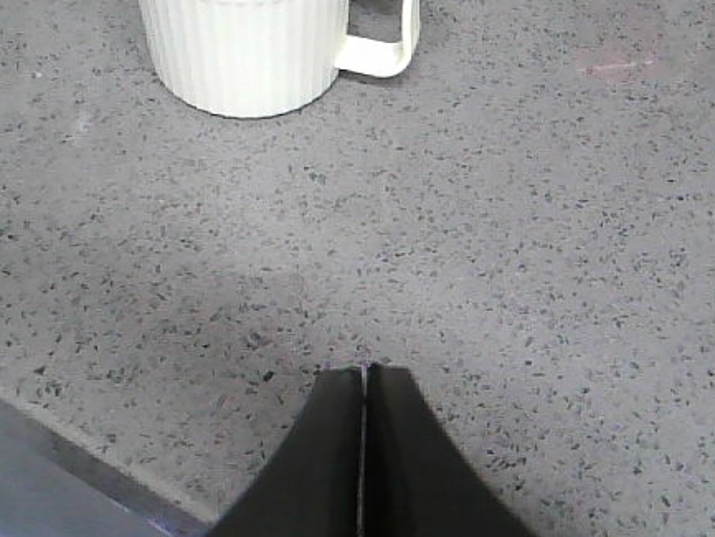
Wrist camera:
Q1. Depth of the spot at pixel column 240, row 382 from the viewer (cm)? Answer in JSON.
A1. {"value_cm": 24.5}

Q2. In this photo, does the spot at pixel column 562, row 71 lie less than 23 cm from the point the shot was taken from? Answer in JSON.
A2. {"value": false}

Q3. Distance of the spot at pixel column 137, row 478 from the lens (cm)? Answer in JSON.
A3. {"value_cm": 22.8}

Q4. i need the depth for the spot at pixel column 255, row 385
Measure in cm. Answer in JSON.
A4. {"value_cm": 24.5}

Q5. Estimate how far the spot at pixel column 208, row 489 lies from the spot at pixel column 402, row 400 in the physical scene. Measure in cm. Answer in JSON.
A5. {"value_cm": 14.1}

Q6. How far does the spot at pixel column 208, row 489 lie from the point of view of this shot (cm)? Answer in JSON.
A6. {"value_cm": 22.6}

Q7. Kindly provide the distance between the spot at pixel column 240, row 382 and the spot at pixel column 562, row 71. Measure in cm. Answer in JSON.
A7. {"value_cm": 19.2}

Q8. Out of the spot at pixel column 289, row 80 and the spot at pixel column 402, row 400, which one is the farther away? Answer in JSON.
A8. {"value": "spot at pixel column 289, row 80"}

